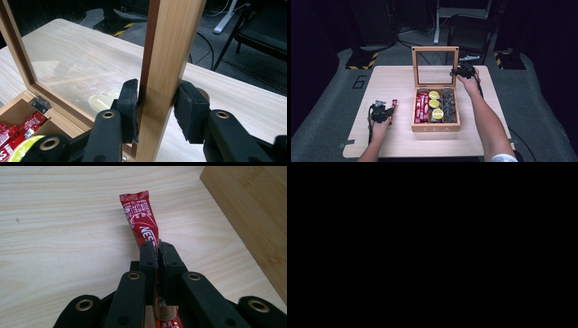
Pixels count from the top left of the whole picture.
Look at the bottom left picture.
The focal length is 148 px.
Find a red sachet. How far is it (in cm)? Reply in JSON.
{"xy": [141, 223], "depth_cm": 10.9}
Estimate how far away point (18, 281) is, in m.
0.113
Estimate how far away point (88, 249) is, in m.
0.133
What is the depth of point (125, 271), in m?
0.128
